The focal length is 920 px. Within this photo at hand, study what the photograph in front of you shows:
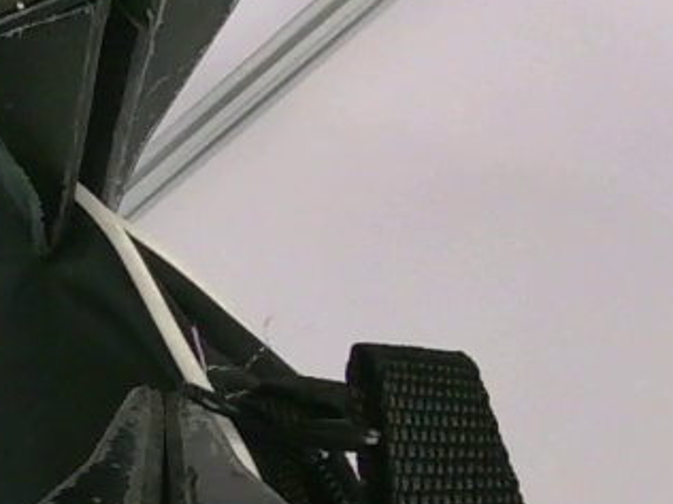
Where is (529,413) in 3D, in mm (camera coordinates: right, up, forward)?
(128, -111, 654)

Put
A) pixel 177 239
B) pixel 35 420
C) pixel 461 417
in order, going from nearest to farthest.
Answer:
pixel 461 417, pixel 35 420, pixel 177 239

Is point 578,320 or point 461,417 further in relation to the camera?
point 578,320

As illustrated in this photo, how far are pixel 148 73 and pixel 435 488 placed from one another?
0.08 metres

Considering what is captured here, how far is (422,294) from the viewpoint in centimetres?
68.6

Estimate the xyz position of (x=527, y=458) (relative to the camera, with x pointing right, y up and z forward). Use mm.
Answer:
(126, -141, 649)

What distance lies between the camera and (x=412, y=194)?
70.1 centimetres

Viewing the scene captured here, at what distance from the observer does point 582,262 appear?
0.66m

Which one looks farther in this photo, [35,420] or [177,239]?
[177,239]

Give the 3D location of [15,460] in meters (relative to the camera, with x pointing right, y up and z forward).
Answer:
(-0.055, -0.036, 0.151)

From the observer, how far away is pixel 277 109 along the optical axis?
0.74 m

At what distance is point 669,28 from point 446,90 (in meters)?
0.15

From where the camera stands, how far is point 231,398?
0.13 meters

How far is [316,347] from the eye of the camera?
2.306 feet

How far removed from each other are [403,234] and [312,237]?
70mm

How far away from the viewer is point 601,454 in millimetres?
637

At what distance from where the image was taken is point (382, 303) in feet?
2.28

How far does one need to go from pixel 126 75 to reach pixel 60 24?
2.3 cm

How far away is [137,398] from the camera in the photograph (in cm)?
13.1

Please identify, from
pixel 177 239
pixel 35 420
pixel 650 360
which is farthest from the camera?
pixel 177 239

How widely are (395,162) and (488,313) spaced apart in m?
0.13

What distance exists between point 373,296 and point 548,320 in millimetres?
122

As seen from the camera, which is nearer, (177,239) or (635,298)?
(635,298)
